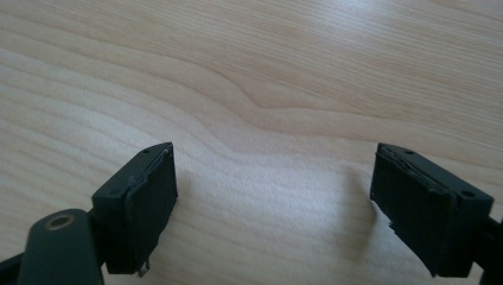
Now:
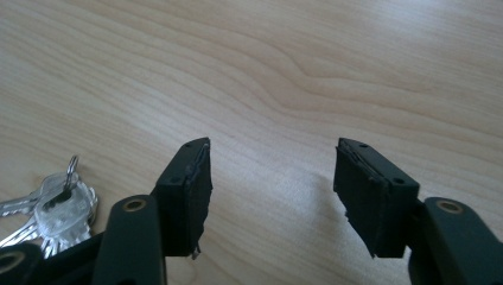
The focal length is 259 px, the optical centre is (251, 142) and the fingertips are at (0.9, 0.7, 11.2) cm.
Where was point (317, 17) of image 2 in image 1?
[264, 32]
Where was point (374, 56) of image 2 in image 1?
[334, 77]
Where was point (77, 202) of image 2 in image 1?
out of view
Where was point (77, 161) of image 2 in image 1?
out of view
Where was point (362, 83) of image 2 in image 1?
[325, 112]
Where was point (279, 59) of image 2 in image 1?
[223, 89]
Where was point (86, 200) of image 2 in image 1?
out of view
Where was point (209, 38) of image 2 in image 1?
[133, 65]
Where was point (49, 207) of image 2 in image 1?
out of view
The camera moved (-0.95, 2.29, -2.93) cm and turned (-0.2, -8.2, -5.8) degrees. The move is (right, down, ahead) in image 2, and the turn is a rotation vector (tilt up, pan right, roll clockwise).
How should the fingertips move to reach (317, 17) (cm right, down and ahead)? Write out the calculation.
In image 1: (264, 32)
Lens distortion: small, but the parallax is too slight for a reliable depth
Depth ≈ 16.7 cm
Right of the camera = (x - centre x) · depth / focal length = (317 - 251) · 16.7 / 259 = 4.3 cm
Down from the camera = (y - centre y) · depth / focal length = (17 - 142) · 16.7 / 259 = -8.1 cm
From the fingertips = (right, down, depth) - fingertips = (4.3, -8.1, 16.7) - (0.9, 0.7, 11.2) = (3.4, -8.8, 5.5) cm
Between the fingers? no
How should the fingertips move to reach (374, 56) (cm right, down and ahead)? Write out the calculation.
In image 1: (334, 77)
Lens distortion: small
Corrected for the turn = (334, 77) rotated by (0.2, 8.2, 5.8) degrees = (384, 83)
Disparity in y = 83 - 56 = 27 px
Pixels from centre = 83 - 142 = -59 px
Depth = (focal length · move down - pixels from centre · move ahead) / disparity = (259 · 2.29 - (-59) · (-2.93)) / 27 = (593.11 - 172.87) / 27 = 420.24 / 27 = 15.6 cm
Right of the camera = (x - centre x) · depth / focal length = (374 - 251) · 15.6 / 259 = 7.4 cm
Down from the camera = (y - centre y) · depth / focal length = (56 - 142) · 15.6 / 259 = -5.2 cm
From the fingertips = (right, down, depth) - fingertips = (7.4, -5.2, 15.6) - (0.9, 0.7, 11.2) = (6.5, -5.9, 4.4) cm
Between the fingers? no
